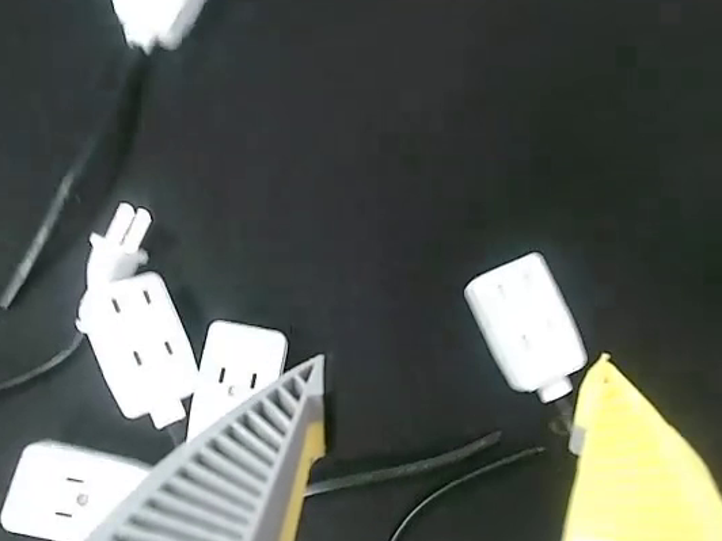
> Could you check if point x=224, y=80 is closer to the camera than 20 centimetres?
No
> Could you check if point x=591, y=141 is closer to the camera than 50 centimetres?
Yes
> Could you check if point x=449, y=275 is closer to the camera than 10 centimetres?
No
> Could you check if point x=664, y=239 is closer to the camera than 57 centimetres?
Yes
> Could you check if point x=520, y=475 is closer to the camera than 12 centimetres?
No
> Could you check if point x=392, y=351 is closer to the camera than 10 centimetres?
No
